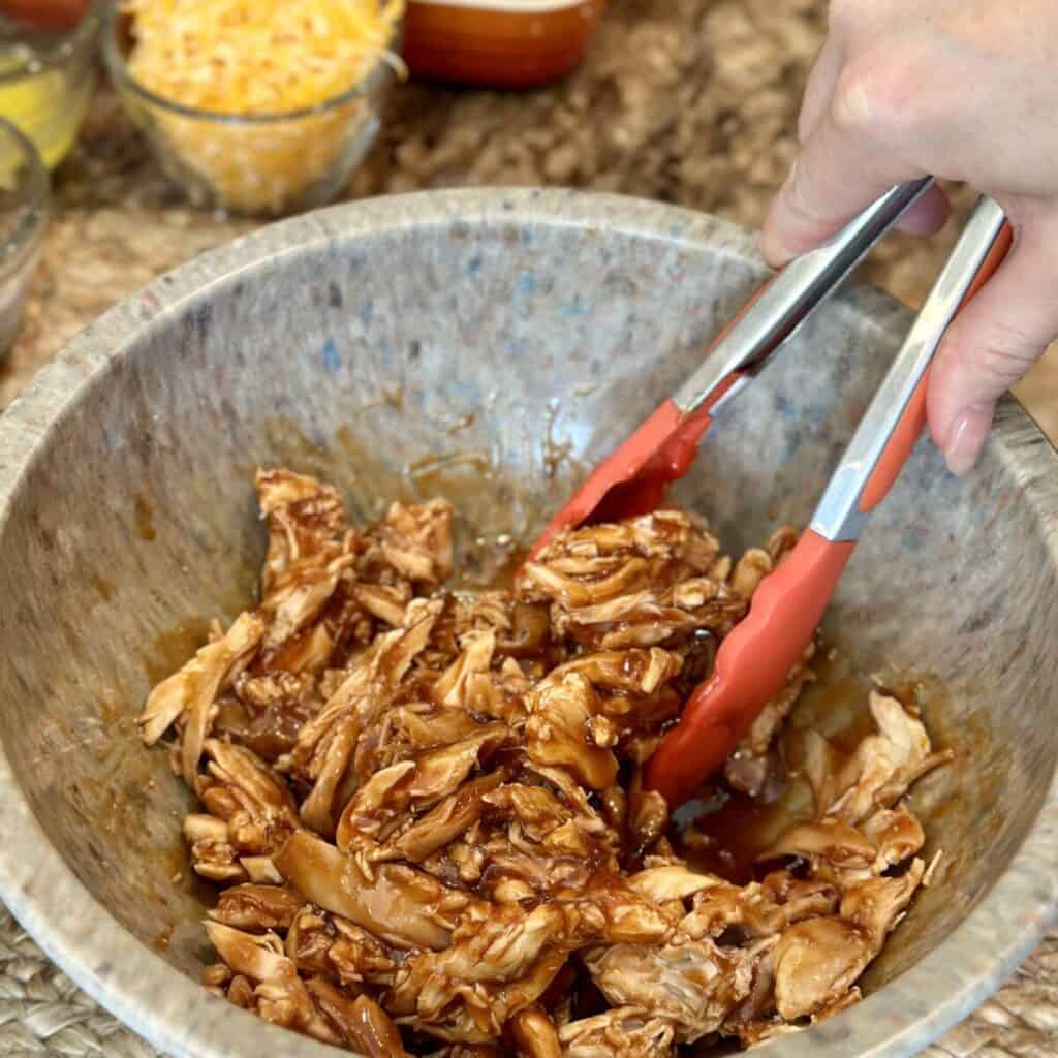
The actual distance between the tongs @ (843, 495) and the orange silicone tong tip @ (749, 666) is close to 2 inches.
The actual distance between the surface at (1031, 223) and the surface at (169, 391) is close to 9 inches.
The actual distance between the surface at (4, 143) and the surface at (227, 782) is close to 11 inches.
